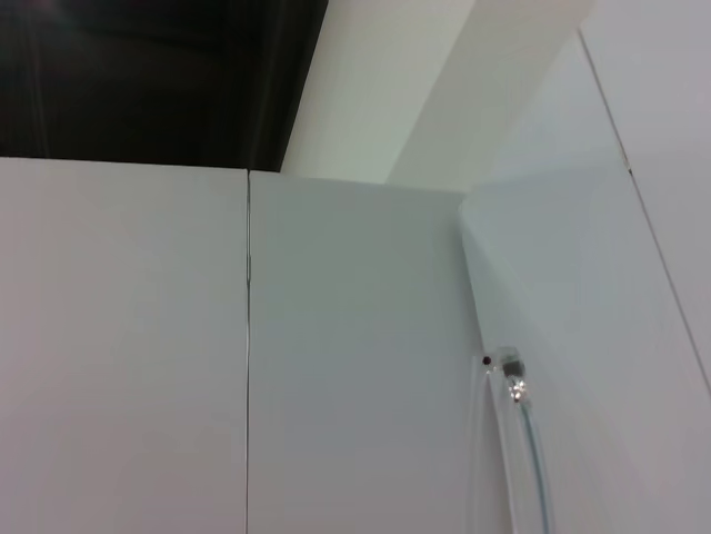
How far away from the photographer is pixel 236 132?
11.541ft

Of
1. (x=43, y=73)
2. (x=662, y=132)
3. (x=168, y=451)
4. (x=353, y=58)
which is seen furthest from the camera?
(x=43, y=73)

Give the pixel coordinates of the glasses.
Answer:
(519, 446)

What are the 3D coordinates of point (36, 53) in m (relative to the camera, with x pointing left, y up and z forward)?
(1.474, 0.968, 3.063)

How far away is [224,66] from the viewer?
318.4 centimetres

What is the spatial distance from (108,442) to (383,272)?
0.467 meters

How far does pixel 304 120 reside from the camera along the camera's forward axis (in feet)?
9.760

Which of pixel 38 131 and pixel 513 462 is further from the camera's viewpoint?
pixel 38 131

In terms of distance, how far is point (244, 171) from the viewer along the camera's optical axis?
1107 millimetres

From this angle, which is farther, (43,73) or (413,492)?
(43,73)

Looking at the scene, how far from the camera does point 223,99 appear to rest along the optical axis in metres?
3.355

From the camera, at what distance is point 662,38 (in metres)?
0.671

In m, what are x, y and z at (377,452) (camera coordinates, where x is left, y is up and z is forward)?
(-0.019, -0.249, 0.915)

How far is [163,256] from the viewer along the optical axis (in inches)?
38.93

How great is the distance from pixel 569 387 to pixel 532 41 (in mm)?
673

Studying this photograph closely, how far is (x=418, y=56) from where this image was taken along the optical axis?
169.5 centimetres

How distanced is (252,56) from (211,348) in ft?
8.152

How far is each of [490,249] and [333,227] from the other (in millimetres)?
254
